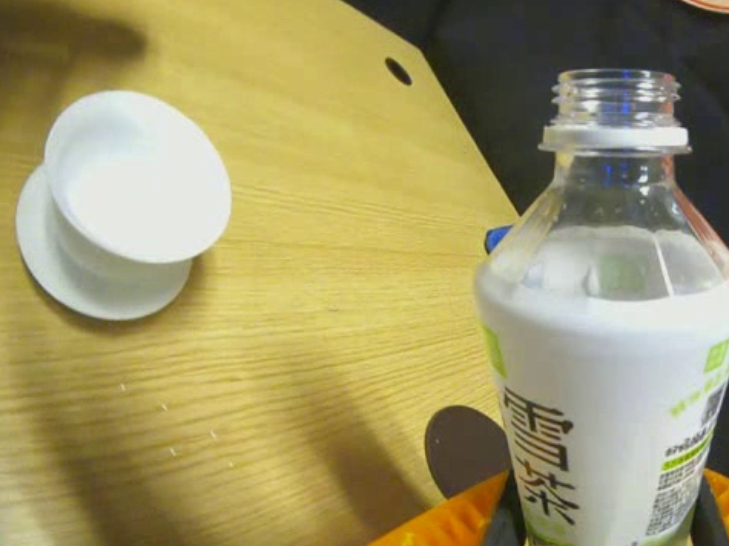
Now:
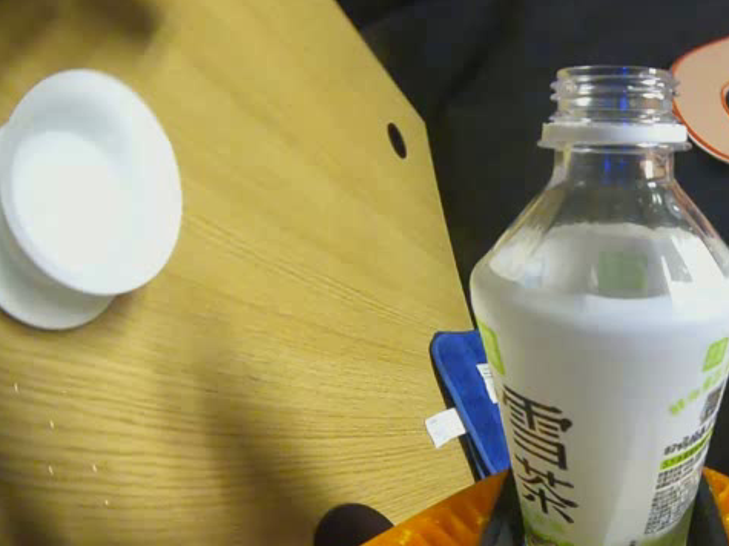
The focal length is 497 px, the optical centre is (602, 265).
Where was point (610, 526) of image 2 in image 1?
moved
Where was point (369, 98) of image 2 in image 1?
[359, 44]
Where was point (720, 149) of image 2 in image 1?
[709, 1]
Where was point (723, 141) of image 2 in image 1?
out of view
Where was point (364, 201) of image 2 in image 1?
[388, 130]
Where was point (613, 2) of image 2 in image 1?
out of view
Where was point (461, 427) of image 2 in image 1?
hidden
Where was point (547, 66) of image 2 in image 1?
out of view
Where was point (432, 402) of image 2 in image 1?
hidden
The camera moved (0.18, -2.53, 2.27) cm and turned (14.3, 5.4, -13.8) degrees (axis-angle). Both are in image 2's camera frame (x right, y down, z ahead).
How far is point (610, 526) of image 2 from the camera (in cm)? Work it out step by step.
Same point in image 1: it moved, so can't triangulate
Depth by eye ≈ 9.3 cm
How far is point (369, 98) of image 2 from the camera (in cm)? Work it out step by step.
Same point in image 1: (359, 44)
Lens distortion: too large to triangulate
Depth by eye ≈ 58.5 cm
